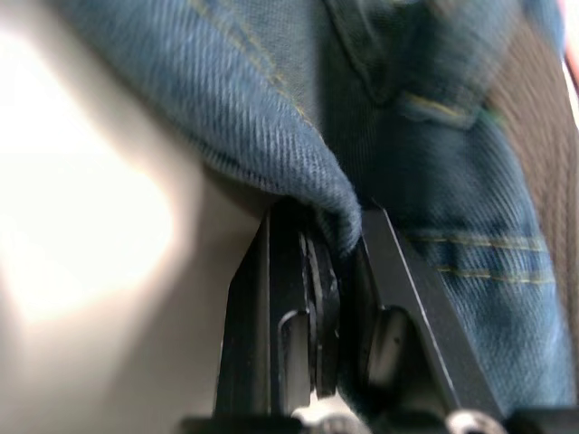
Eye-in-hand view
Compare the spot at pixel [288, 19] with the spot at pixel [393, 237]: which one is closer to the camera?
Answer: The spot at pixel [393, 237]
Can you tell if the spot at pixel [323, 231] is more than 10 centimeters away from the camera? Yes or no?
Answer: No
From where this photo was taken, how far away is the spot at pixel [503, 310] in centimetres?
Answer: 7.4 centimeters
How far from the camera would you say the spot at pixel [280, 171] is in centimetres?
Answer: 6.4 centimeters
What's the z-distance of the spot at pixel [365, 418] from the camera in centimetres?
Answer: 6.4 centimeters
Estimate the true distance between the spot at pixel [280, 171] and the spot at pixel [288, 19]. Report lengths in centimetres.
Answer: 4.9 centimeters
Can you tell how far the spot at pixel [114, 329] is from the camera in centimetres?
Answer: 7.0 centimeters
